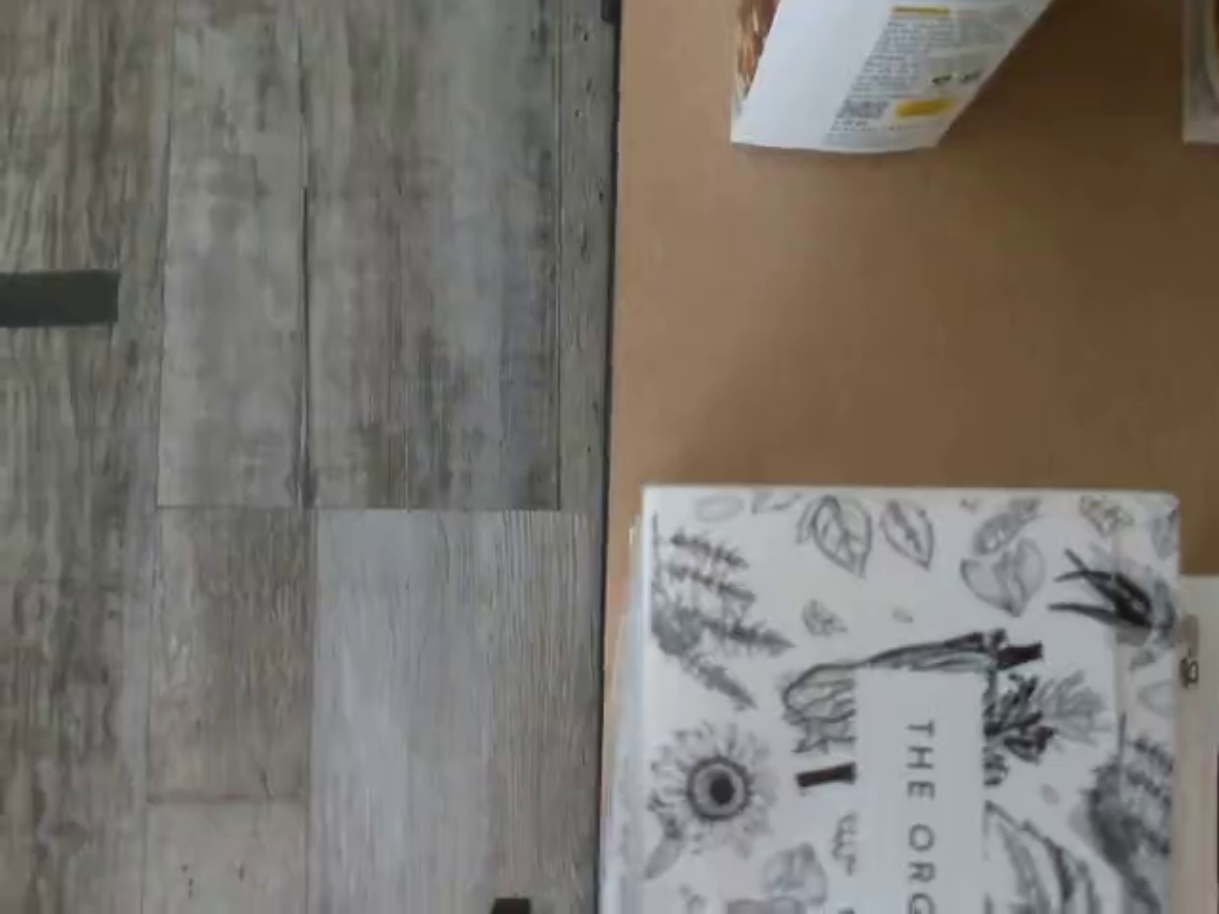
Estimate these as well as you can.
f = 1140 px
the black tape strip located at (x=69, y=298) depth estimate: 0.393 m.
